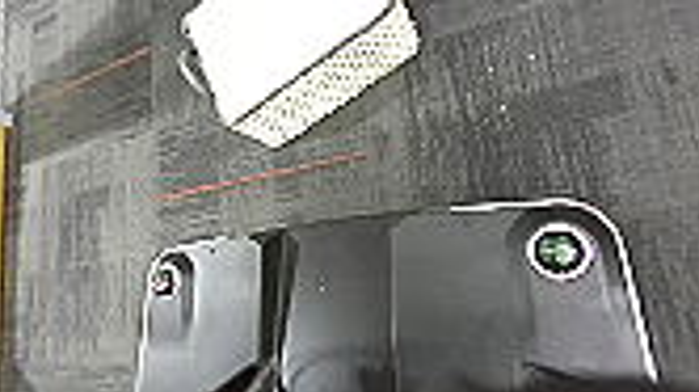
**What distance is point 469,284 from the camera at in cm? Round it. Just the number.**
39

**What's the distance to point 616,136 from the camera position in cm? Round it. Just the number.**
60

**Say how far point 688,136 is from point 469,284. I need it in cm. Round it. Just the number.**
45

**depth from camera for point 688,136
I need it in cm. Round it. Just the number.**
56

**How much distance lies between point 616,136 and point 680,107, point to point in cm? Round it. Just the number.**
9

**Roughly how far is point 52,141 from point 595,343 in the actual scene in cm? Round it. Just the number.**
153

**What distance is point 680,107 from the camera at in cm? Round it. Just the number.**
57

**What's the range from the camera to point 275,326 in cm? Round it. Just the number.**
51

